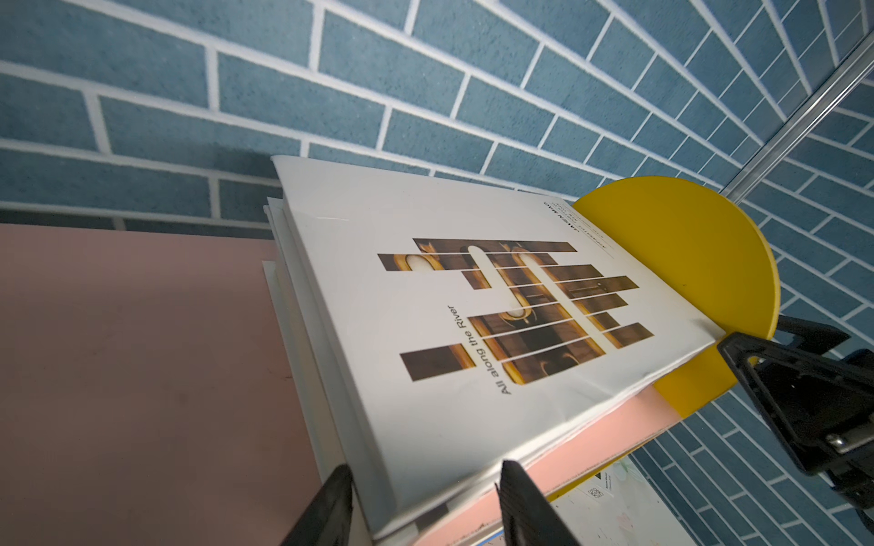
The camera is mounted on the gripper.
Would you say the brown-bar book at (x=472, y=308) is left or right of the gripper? Right.
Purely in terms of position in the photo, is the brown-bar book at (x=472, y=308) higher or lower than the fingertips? The brown-bar book at (x=472, y=308) is higher in the photo.
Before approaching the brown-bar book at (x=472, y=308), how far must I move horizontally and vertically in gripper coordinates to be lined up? Move 0.9 in right and 0.8 in up.
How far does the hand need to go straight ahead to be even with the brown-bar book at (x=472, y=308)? Around 2.4 in forward.
